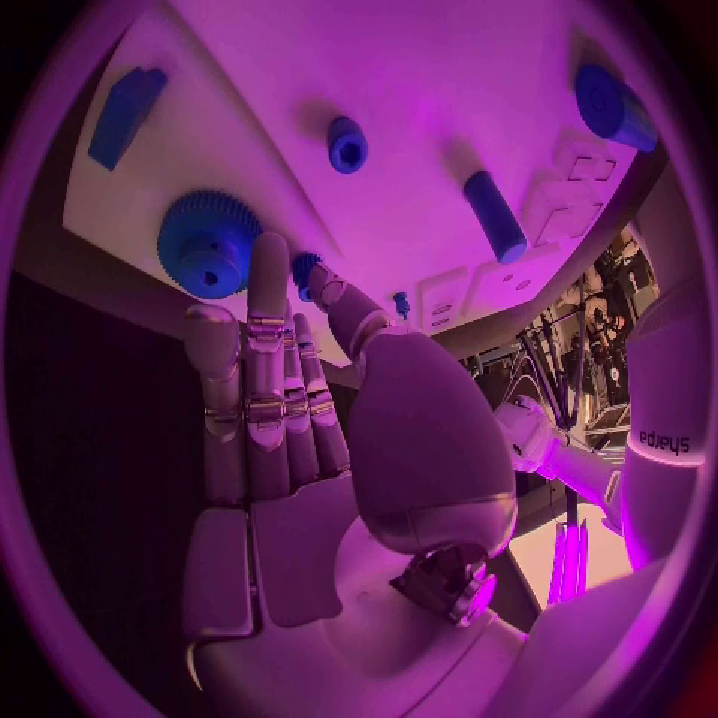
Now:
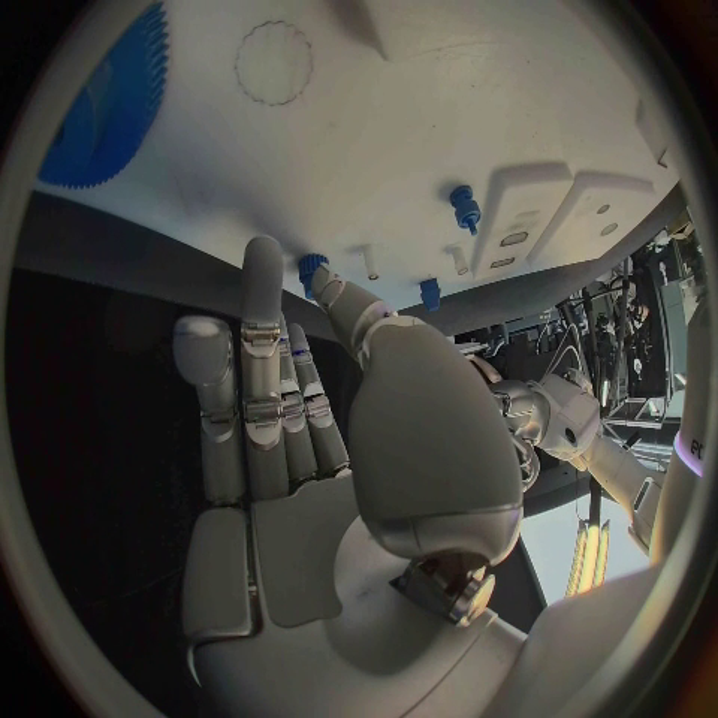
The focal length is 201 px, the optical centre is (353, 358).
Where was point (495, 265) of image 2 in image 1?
[435, 324]
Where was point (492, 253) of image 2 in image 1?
[430, 319]
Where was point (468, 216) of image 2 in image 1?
[402, 310]
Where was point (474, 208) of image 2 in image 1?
[405, 304]
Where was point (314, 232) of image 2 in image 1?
[316, 321]
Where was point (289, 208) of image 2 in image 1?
[304, 312]
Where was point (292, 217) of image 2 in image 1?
[305, 315]
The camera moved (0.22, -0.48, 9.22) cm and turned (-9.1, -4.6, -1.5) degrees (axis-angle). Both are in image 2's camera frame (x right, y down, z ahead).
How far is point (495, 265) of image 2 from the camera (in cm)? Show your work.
Match in image 1: (435, 324)
Lens distortion: too large to triangulate
Depth ~ 15.5 cm
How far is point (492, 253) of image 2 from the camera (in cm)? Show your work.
Match in image 1: (430, 319)
Lens distortion: too large to triangulate
Depth ~ 13.6 cm
